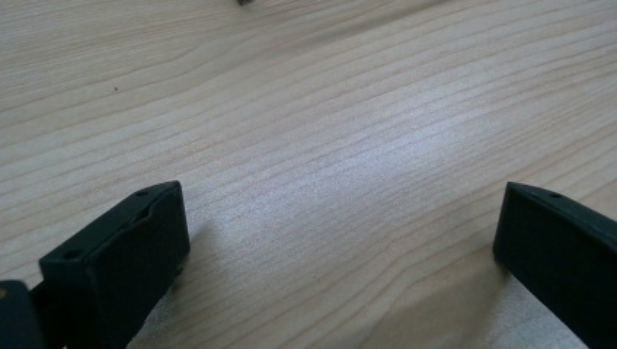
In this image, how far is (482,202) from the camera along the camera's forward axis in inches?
4.11

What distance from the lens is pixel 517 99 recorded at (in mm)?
124

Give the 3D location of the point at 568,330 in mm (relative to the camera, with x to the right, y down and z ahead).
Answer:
(72, 44, 88)

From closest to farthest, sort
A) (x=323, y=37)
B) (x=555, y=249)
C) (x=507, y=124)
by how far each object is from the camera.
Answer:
1. (x=555, y=249)
2. (x=507, y=124)
3. (x=323, y=37)

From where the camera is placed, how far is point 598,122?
11.9cm

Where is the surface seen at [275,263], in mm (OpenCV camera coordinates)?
(-10, 27, 95)

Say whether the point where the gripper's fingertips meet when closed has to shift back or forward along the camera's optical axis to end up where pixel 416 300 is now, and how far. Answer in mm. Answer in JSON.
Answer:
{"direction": "back", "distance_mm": 23}

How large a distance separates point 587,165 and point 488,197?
0.132 ft

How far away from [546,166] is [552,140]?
0.012 meters

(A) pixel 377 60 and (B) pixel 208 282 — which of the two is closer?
(B) pixel 208 282

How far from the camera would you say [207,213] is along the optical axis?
102mm

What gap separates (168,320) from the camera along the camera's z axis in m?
0.088

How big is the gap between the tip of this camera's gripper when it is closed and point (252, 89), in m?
0.053

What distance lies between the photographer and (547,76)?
0.129 metres

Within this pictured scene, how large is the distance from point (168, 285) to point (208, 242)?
0.058 feet

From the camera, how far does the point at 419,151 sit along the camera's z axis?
4.44 inches

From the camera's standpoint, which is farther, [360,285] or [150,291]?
[360,285]

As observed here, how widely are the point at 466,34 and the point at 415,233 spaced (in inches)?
3.85

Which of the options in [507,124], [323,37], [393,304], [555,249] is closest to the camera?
[555,249]

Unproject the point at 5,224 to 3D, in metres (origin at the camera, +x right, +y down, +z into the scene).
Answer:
(-0.097, 0.016, 0.100)

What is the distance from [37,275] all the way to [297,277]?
0.078 meters

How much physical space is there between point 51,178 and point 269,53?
93 millimetres

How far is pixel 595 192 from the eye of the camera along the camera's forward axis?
10.6 centimetres

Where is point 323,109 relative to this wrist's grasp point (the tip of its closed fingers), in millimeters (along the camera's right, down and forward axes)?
(-4, -32, 7)

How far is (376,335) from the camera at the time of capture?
8.7 cm

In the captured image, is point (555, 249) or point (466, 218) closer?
point (555, 249)

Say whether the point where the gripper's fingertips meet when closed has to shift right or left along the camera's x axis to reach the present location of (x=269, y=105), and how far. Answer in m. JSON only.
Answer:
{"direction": "left", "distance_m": 0.024}
